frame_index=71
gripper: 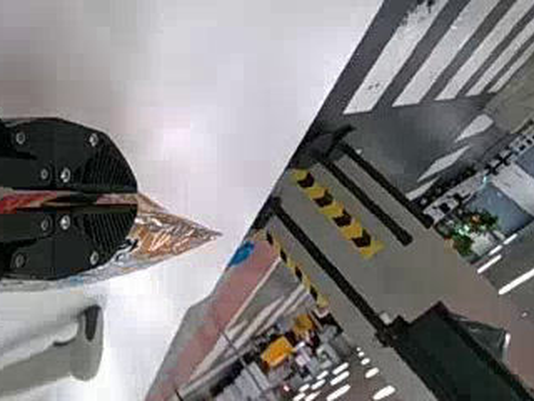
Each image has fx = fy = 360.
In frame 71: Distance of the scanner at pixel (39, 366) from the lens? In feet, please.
1.6ft
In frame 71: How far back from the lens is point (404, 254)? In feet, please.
8.2ft
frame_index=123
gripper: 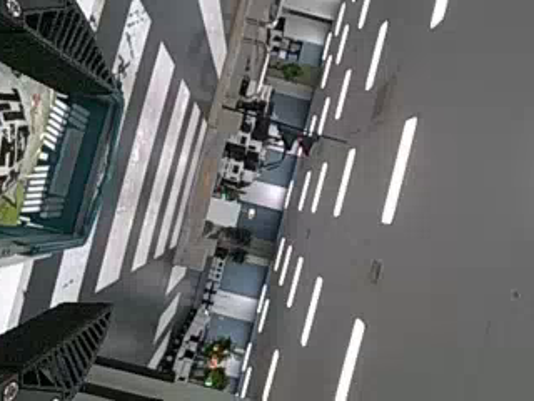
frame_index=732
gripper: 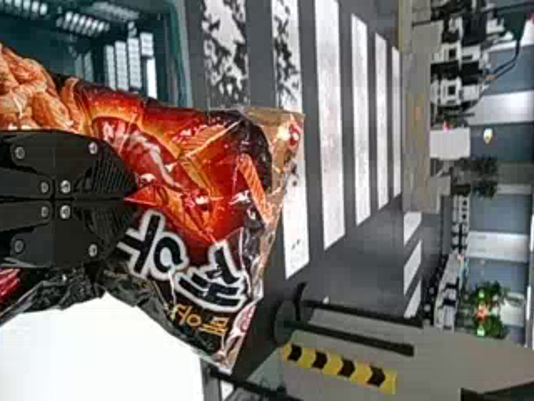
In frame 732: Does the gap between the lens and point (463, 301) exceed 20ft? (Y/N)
Y
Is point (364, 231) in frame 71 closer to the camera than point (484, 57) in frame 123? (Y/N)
Y
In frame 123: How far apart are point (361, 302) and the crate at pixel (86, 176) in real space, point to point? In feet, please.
14.3ft
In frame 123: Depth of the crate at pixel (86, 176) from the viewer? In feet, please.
1.5ft
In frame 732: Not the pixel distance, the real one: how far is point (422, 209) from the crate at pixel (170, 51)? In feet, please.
20.9ft
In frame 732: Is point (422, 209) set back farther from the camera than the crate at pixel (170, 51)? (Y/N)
Y
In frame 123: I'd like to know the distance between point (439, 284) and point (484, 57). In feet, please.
6.5ft
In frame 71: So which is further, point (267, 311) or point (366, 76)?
point (267, 311)
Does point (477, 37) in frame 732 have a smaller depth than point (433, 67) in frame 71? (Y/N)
N
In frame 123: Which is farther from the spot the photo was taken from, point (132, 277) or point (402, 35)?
point (402, 35)
